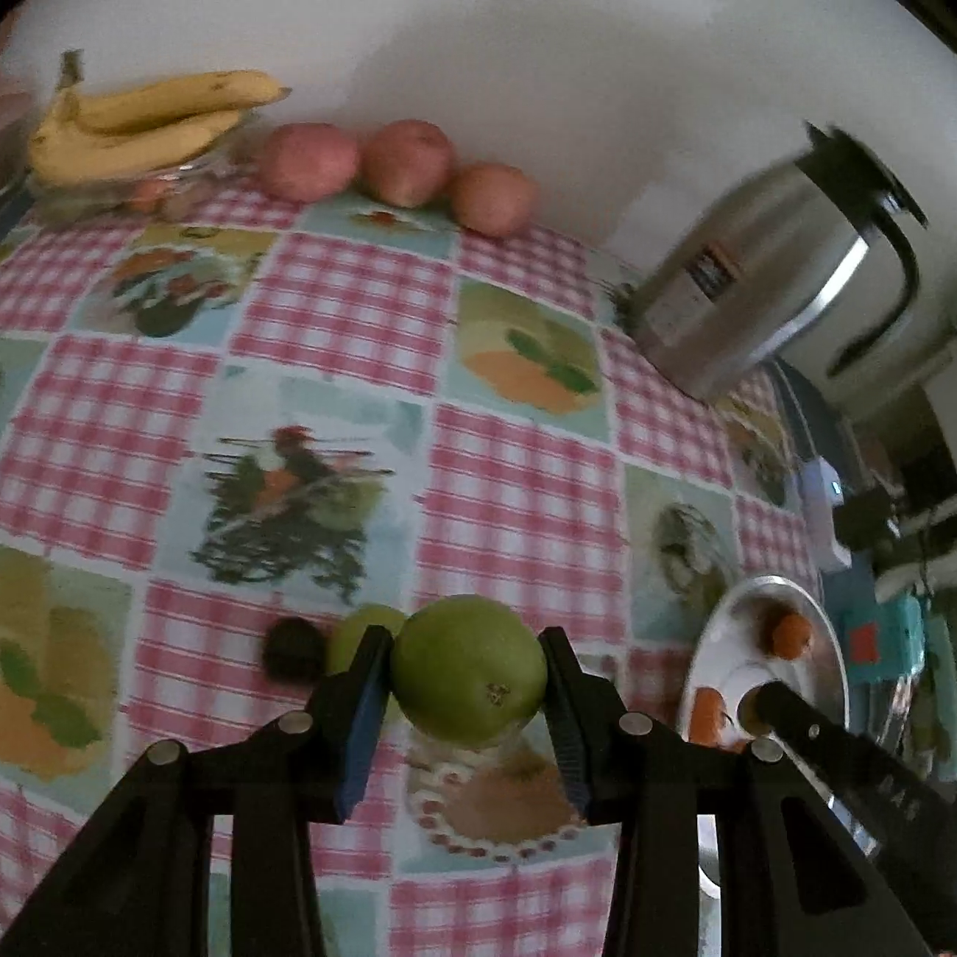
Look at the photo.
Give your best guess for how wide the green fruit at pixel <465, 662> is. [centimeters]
3.6 cm.

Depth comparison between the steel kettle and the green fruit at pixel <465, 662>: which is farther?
The steel kettle.

